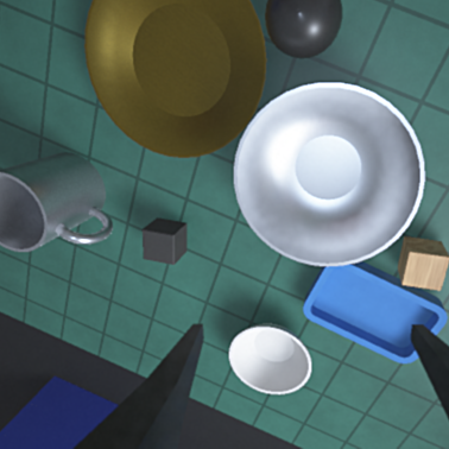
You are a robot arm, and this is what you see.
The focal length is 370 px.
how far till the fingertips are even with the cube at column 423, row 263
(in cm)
20.9cm
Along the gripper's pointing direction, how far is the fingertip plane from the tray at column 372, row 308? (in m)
0.253m
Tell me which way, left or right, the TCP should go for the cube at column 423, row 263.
Right
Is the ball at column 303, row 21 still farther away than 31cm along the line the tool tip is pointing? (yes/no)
No
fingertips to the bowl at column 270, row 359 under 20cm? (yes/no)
No
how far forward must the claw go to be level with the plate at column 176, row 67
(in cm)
26.9cm
